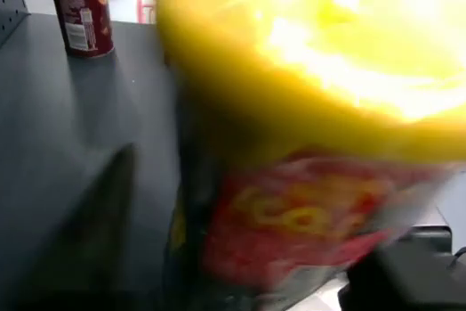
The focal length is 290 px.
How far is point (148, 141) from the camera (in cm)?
30.7
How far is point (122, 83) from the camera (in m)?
0.37
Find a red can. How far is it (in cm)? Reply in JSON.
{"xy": [83, 14], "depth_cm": 35.7}
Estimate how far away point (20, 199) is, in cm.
25.3
